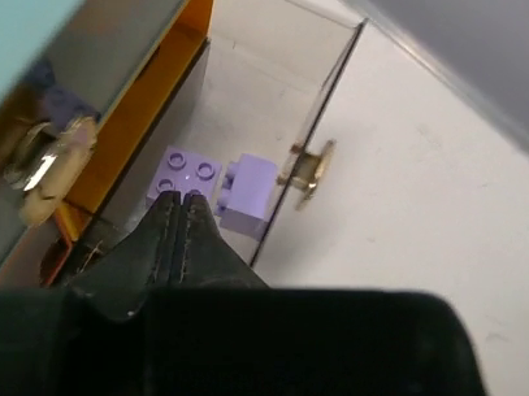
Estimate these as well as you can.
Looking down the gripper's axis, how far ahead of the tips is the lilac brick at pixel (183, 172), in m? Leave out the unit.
0.080
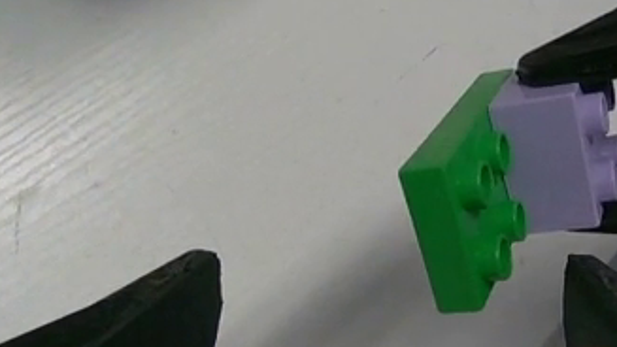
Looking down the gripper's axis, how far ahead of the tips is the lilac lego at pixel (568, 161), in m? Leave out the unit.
0.025
